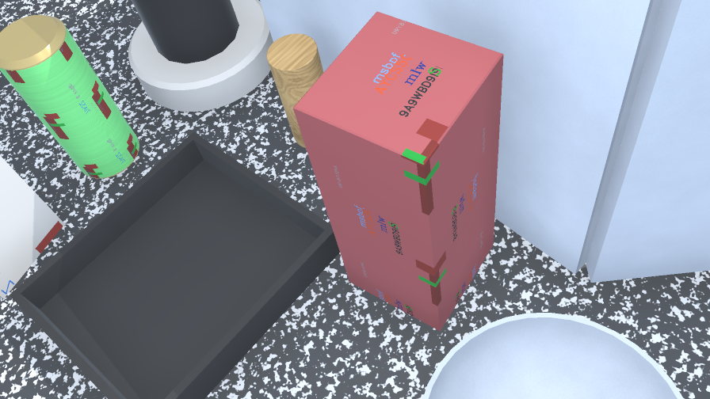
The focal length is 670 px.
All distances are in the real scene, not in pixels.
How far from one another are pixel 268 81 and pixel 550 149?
11.64 inches

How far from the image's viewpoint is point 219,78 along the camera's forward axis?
558 millimetres

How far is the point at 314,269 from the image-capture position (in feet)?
1.542

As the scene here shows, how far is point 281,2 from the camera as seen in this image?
0.512 meters

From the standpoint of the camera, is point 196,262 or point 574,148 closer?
point 574,148

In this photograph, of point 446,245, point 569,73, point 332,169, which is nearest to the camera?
point 569,73

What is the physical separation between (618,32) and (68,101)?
37.3cm

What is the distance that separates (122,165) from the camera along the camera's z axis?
551 millimetres

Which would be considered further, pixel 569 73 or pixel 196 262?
pixel 196 262

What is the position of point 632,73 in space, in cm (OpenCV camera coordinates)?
(12.3, -5.6, 29.8)

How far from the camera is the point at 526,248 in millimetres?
467

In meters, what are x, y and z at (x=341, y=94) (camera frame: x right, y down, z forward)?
(-0.007, -0.050, 0.320)

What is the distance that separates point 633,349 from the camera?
1.226ft

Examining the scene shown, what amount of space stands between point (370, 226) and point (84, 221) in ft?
0.904

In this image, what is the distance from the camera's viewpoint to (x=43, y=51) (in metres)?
0.451

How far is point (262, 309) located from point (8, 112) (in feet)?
1.147

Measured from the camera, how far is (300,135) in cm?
53.3

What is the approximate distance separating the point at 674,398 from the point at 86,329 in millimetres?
379

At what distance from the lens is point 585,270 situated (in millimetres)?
452

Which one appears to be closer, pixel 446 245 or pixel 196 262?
pixel 446 245

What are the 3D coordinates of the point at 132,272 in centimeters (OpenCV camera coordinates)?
(-16.4, 5.4, 49.9)

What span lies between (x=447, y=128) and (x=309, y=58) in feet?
0.658

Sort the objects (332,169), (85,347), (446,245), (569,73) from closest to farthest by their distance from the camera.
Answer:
(569,73)
(332,169)
(446,245)
(85,347)
